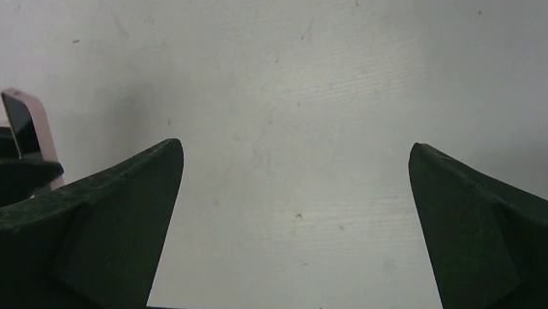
- how far to the pink phone case at (36, 107) from the fingertips
(A) 197 cm
(B) 108 cm
(C) 32 cm
(D) 59 cm
- C
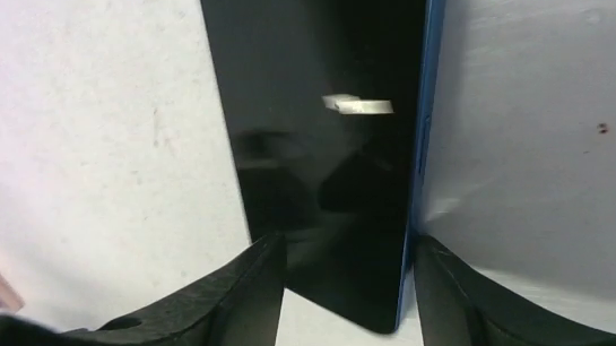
- how far to the phone at (322, 7) from the fingertips
(A) 3 cm
(B) 5 cm
(C) 8 cm
(D) 12 cm
- C
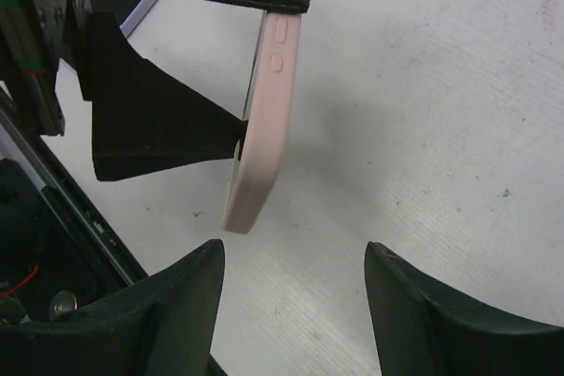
- how far to the phone at (260, 152) from the fingertips
(A) 5 cm
(B) 8 cm
- A
